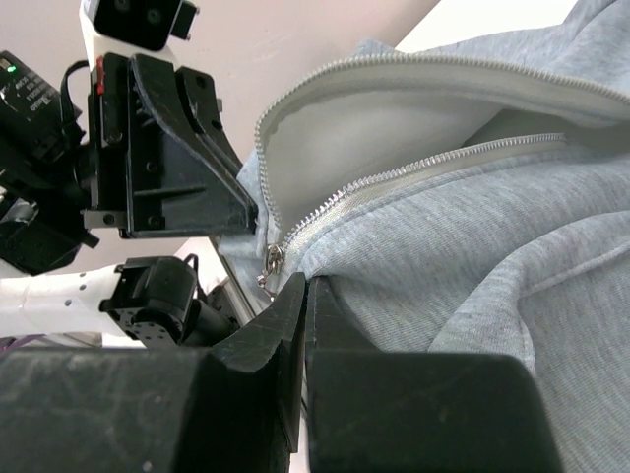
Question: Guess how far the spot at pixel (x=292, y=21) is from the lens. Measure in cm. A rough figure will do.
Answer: It's 66 cm away.

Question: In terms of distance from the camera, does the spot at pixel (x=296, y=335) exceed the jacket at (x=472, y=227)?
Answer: no

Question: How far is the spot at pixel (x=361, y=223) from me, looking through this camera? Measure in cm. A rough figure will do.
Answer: The spot at pixel (x=361, y=223) sits about 14 cm away.

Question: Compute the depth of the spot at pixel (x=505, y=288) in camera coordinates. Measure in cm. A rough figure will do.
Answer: It's roughly 14 cm from the lens.

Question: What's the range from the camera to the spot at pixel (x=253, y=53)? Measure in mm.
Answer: The spot at pixel (x=253, y=53) sits about 647 mm away.

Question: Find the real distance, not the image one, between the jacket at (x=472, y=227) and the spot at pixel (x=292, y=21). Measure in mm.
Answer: 633 mm or so.

